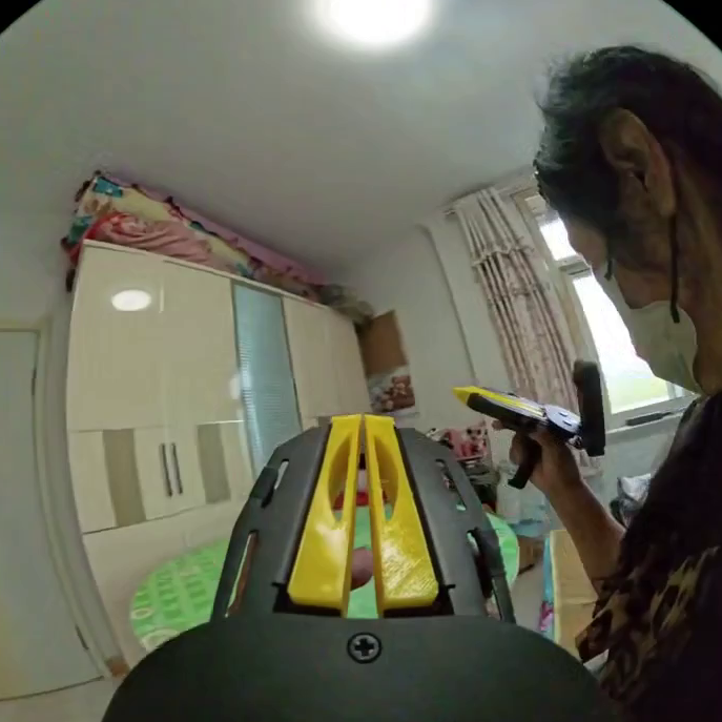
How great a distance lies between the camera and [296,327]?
2443 millimetres

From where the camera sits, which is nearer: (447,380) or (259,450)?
(259,450)

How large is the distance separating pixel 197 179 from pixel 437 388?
2701mm

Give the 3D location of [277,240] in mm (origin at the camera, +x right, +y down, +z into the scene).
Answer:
(-769, -1174, 2681)

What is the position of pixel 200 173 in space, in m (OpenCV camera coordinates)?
(-1.082, -1.369, 1.700)

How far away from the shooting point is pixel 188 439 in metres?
1.371

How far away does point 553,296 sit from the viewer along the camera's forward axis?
2.168m

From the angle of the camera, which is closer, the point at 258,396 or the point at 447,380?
the point at 258,396

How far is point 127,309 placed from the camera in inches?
51.29

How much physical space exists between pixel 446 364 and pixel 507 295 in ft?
2.832

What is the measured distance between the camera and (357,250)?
3211 millimetres

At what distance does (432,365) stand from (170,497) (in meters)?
2.468

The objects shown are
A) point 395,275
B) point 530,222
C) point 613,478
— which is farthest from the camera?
point 395,275

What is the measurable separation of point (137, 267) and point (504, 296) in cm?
264.6

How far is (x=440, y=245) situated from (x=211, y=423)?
101.99 inches

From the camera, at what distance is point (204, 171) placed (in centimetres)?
169.9

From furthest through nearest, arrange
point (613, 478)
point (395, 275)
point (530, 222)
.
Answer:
point (395, 275)
point (530, 222)
point (613, 478)

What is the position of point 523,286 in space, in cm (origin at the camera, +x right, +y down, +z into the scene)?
(134.8, -66.9, 226.4)

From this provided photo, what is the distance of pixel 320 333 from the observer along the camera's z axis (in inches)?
105.67

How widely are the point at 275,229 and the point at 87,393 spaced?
2.062m

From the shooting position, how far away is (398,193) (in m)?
2.478

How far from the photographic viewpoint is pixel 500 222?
2.392 metres
